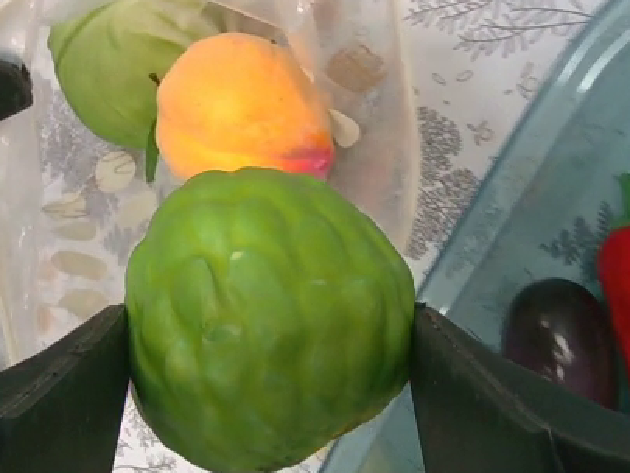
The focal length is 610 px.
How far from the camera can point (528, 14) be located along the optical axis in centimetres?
27.7

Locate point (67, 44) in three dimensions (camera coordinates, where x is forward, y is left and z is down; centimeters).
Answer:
(30.2, 12.5, -9.7)

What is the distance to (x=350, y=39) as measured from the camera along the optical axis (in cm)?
32.0

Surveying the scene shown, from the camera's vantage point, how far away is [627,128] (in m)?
0.261

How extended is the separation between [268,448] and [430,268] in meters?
0.195

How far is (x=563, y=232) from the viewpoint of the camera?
27.5 centimetres

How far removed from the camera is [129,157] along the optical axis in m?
0.401

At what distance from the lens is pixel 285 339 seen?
11.9 cm

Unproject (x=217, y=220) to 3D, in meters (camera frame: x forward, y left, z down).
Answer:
(0.129, 0.021, -0.003)

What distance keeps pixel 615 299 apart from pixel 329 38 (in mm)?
188

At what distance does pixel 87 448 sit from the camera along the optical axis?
105 mm

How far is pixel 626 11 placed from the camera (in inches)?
10.19

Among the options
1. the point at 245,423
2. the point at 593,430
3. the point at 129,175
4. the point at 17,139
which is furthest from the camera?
the point at 129,175

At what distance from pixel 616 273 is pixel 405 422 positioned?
0.431 feet

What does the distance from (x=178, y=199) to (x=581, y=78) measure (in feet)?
0.668

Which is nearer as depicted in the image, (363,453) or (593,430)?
(593,430)

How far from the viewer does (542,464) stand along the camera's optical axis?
0.073 metres

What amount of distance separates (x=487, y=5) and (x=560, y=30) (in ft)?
0.115

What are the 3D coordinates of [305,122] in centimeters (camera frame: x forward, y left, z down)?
(26.5, 0.4, -4.9)

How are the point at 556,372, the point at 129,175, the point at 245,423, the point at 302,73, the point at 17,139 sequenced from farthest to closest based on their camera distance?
the point at 129,175
the point at 302,73
the point at 556,372
the point at 17,139
the point at 245,423

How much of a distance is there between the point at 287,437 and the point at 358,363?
0.069 feet

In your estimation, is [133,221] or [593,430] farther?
[133,221]

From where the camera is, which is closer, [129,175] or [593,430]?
[593,430]
